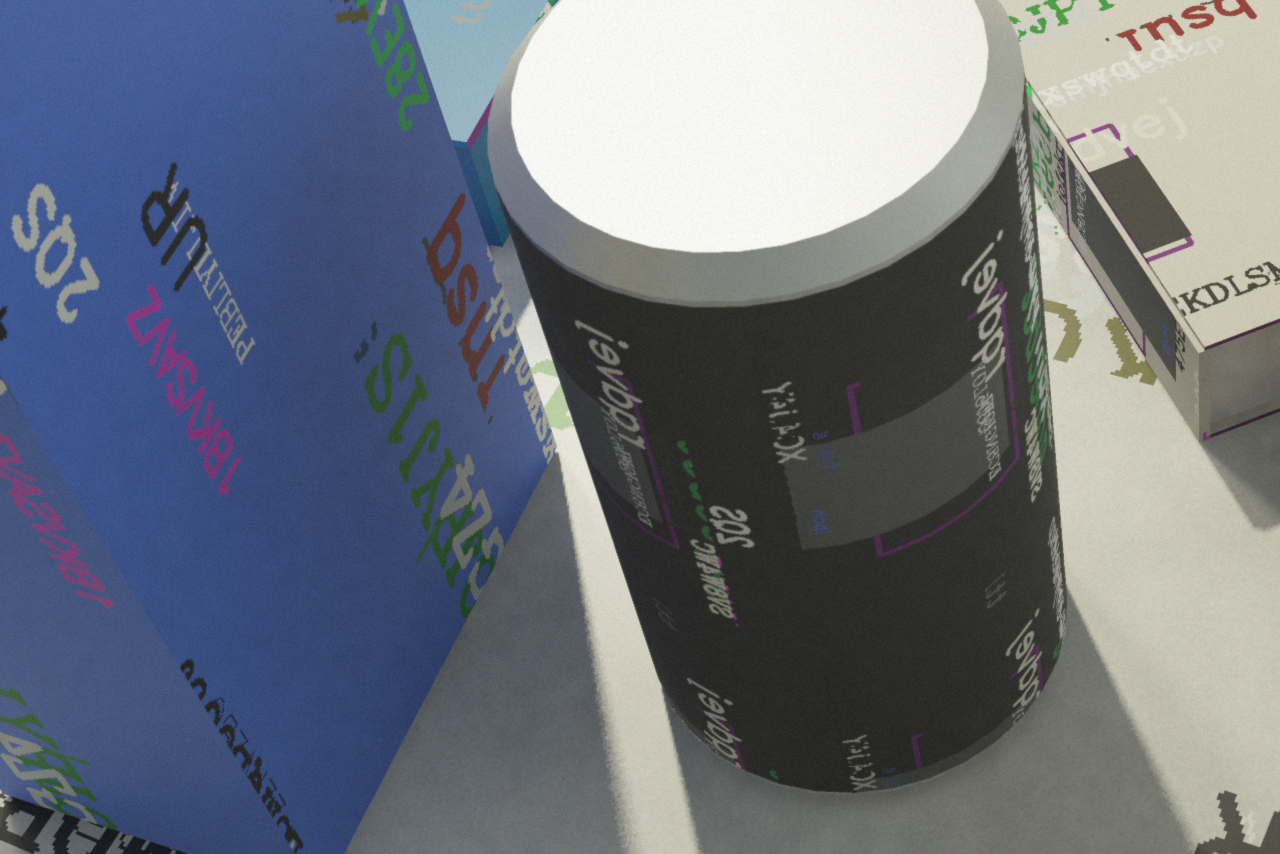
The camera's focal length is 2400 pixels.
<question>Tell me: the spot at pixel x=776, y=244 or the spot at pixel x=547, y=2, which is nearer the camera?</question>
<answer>spot at pixel x=776, y=244</answer>
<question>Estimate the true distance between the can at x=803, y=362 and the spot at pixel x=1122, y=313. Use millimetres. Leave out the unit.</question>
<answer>144</answer>
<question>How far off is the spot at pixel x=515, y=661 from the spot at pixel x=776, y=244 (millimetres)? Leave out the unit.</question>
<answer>138</answer>
